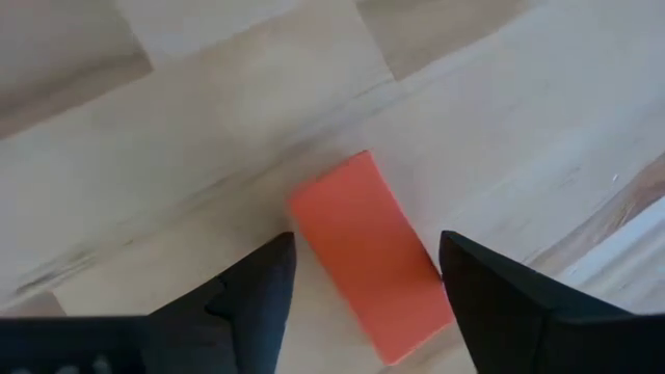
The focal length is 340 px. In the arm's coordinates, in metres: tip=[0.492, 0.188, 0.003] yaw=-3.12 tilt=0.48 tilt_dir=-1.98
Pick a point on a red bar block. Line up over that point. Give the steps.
Red bar block: at (356, 229)
Going straight down, the gripper lands at: (371, 244)
Gap right in the picture ~ -0.007 m
Gap up in the picture ~ 0.006 m
Picture right, in the arm's axes = (cos(yaw), sin(yaw)) = (cos(-3.12), sin(-3.12)) = (-1.000, -0.022)
Picture up, in the arm's axes = (-sin(yaw), cos(yaw)) = (0.022, -1.000)
Move = gap right * picture right + gap up * picture up = -0.007 * (-1.000, -0.022) + 0.006 * (0.022, -1.000) = (0.007, -0.006) m
Target = tip + move = (0.492, 0.188) + (0.007, -0.006) = (0.499, 0.182) m
Distance to move = sqrt(0.007**2 + (-0.006)**2) = 0.009 m
Lined up already (within 0.02 m)? 0.009 < 0.02, so yes
